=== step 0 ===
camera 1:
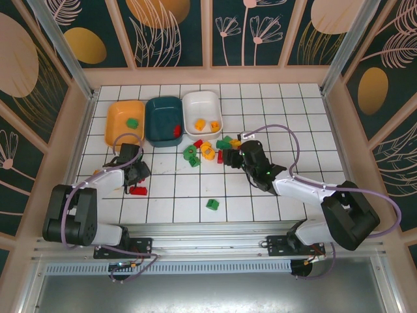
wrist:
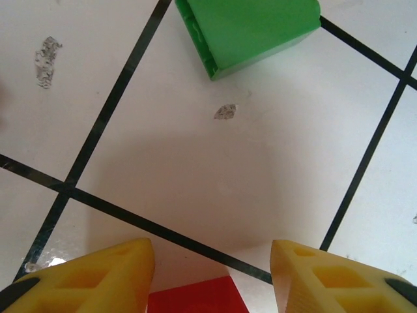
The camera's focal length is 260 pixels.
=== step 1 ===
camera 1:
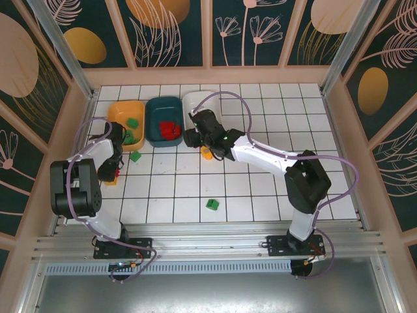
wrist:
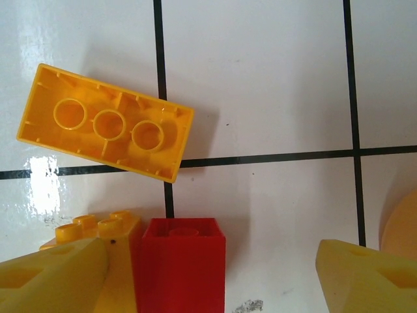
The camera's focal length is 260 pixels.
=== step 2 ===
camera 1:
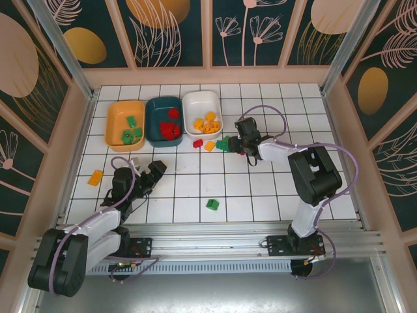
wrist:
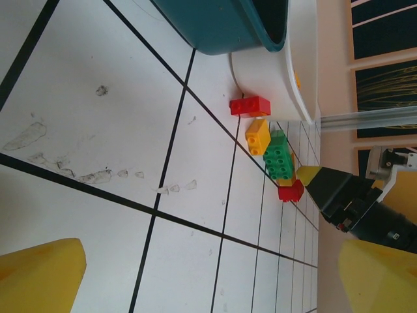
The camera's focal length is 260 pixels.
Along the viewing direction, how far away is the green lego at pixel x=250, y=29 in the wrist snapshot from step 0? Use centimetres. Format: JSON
{"estimate_cm": 8.1}

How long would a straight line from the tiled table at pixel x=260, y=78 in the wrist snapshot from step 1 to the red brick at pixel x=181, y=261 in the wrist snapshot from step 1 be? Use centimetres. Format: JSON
{"estimate_cm": 9.4}

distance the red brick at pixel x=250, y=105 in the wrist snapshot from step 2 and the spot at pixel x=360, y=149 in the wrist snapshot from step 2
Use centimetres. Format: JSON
{"estimate_cm": 73.6}

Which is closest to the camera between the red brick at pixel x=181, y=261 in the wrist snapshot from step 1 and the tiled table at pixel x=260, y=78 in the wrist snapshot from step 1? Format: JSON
{"estimate": "red brick"}

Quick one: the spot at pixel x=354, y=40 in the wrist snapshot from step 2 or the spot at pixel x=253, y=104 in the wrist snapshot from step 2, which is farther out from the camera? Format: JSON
{"estimate": "spot at pixel x=354, y=40 in the wrist snapshot from step 2"}

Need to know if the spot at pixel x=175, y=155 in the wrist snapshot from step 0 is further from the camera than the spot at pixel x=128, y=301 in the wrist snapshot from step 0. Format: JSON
{"estimate": true}

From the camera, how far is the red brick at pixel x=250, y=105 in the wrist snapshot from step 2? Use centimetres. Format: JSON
{"estimate_cm": 26.0}

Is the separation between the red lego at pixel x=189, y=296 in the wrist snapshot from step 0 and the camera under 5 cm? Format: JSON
{"estimate": false}

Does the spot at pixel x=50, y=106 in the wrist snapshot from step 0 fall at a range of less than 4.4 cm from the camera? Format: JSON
{"estimate": false}

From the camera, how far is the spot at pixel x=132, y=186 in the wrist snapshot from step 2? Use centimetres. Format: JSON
{"estimate_cm": 15.3}

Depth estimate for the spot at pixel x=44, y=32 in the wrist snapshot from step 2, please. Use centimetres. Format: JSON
{"estimate_cm": 11.3}

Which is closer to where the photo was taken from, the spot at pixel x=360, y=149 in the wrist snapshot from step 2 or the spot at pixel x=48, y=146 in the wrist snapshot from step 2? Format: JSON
{"estimate": "spot at pixel x=48, y=146 in the wrist snapshot from step 2"}

